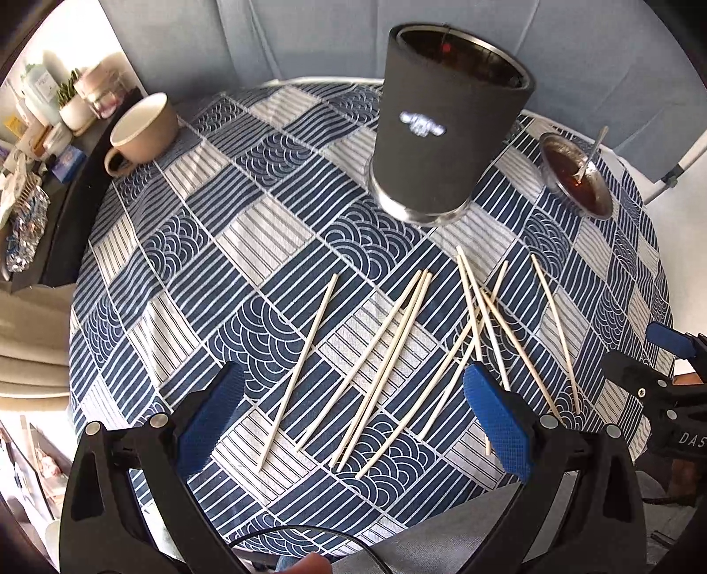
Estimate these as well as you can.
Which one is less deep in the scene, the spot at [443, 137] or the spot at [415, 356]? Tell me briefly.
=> The spot at [443, 137], it seems.
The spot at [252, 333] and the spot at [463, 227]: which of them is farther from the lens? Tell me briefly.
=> the spot at [463, 227]
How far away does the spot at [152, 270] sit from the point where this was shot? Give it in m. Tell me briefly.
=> It's 0.224 metres away.
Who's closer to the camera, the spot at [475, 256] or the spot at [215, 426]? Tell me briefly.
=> Pretty sure it's the spot at [215, 426].
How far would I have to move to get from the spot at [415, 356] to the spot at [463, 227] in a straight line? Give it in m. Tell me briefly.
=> About 0.138 metres, straight-line.
